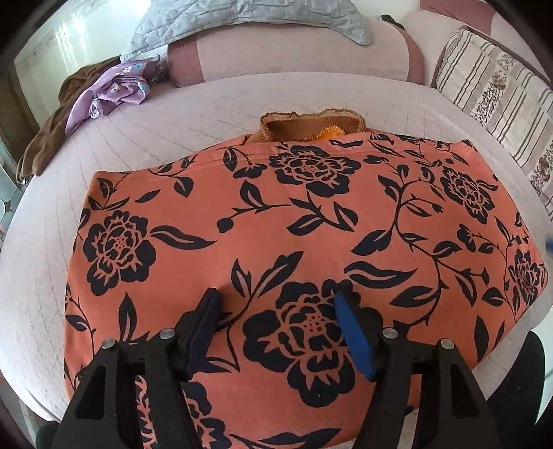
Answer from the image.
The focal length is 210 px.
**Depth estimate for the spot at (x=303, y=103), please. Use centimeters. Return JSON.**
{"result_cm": 27.2}

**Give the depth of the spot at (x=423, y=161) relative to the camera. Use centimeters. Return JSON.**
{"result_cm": 17.3}

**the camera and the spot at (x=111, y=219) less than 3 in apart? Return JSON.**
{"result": false}

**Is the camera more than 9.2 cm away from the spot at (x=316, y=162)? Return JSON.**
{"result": true}

